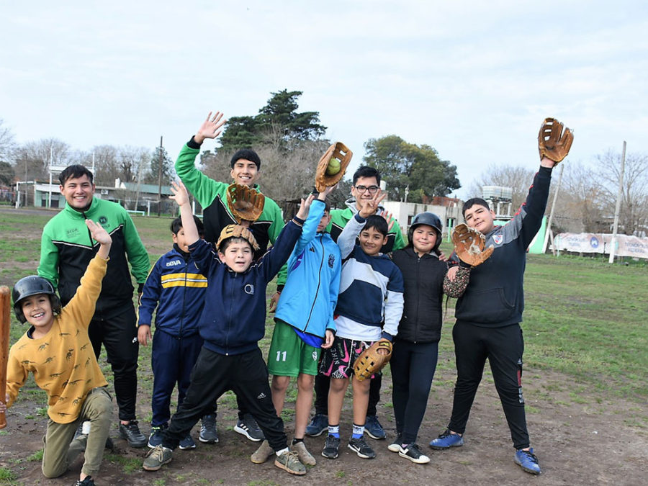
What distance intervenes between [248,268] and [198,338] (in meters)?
0.76

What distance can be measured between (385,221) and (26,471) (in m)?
3.09

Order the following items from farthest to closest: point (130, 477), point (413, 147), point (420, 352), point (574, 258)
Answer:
point (413, 147), point (574, 258), point (420, 352), point (130, 477)

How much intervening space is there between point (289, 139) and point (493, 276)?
40828 millimetres

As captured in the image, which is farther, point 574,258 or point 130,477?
point 574,258

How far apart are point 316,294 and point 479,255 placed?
127cm

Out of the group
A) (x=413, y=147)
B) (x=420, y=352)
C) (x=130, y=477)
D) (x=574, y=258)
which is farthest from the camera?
(x=413, y=147)

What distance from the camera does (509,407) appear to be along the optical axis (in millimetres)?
4143

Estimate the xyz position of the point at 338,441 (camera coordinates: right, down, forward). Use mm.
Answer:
(107, 1519, 4083)

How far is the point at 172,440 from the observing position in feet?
12.2

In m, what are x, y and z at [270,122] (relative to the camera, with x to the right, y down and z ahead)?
(-4.71, -10.55, 46.61)

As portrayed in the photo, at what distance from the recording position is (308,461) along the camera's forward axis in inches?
151

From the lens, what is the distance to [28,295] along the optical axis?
11.0 feet

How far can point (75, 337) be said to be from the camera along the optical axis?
11.6 feet

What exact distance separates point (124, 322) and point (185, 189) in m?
1.16

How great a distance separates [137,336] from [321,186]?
1865 millimetres

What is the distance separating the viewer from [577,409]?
5608mm

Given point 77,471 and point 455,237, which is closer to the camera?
point 77,471

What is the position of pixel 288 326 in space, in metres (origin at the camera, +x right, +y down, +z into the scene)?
(-0.26, 0.62, 3.94)

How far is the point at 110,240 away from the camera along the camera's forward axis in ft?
12.0

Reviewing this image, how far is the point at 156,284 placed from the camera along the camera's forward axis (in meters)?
4.19

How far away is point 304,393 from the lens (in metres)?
4.00

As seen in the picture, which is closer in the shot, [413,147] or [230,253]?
[230,253]
